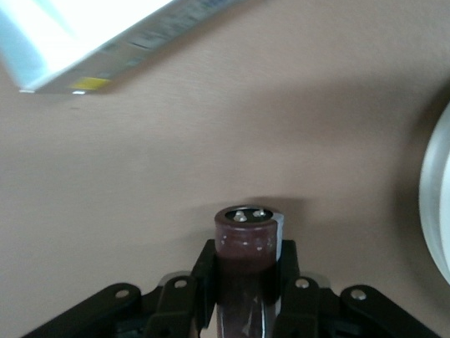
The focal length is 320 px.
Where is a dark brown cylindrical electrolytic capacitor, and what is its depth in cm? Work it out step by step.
Location: (247, 229)
Edges: (219, 274), (275, 274)
Size in the image = 275 − 219 = 56 px
True size ≈ 2.4 cm
Distance from the camera = focal length × true size / size in the image = 320 × 2.4 / 56 = 13.7 cm
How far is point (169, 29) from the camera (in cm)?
14.6
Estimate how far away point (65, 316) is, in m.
0.098
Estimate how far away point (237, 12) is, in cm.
15.7
